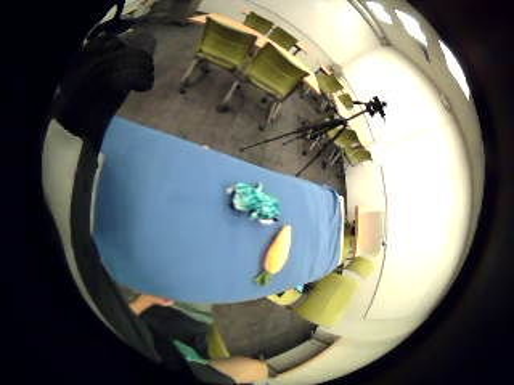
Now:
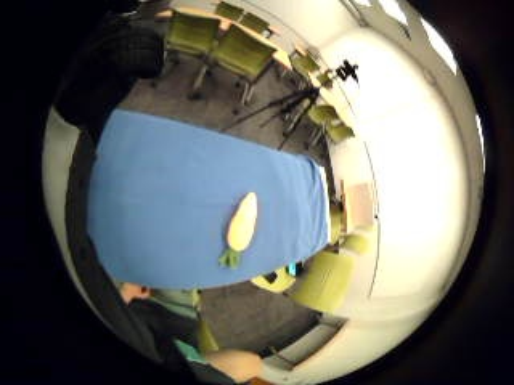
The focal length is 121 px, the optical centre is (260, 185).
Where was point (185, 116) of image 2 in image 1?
[213, 127]
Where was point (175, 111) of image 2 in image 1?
[204, 121]
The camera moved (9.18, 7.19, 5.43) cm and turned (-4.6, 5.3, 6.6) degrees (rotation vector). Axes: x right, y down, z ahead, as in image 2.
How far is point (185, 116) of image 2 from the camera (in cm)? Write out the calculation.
Same point in image 1: (213, 127)
Lens distortion: too large to triangulate
Depth by eye ≈ 97.8 cm
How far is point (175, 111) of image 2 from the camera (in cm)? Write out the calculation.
Same point in image 1: (204, 121)
Lens distortion: too large to triangulate
Depth by eye ≈ 91.9 cm
